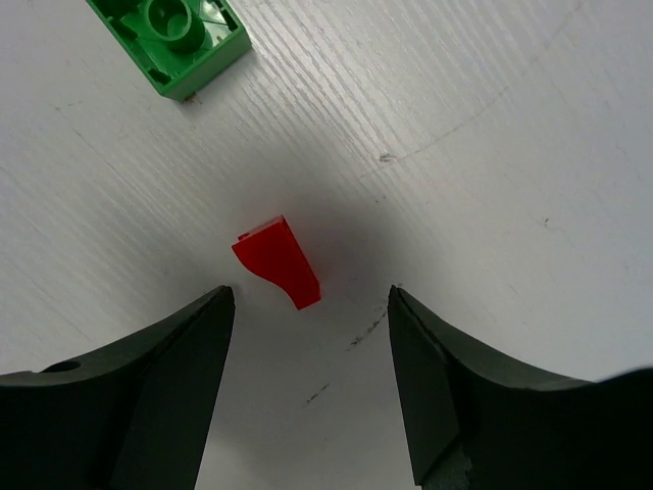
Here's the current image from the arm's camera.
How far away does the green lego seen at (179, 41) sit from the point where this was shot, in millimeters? 113 millimeters
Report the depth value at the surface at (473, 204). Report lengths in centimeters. 15.3 centimeters
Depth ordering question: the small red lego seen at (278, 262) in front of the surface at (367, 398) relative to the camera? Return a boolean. true
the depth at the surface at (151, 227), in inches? 5.8 inches
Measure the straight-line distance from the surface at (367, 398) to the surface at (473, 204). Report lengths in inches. 3.6 inches
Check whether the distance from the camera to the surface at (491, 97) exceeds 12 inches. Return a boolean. false
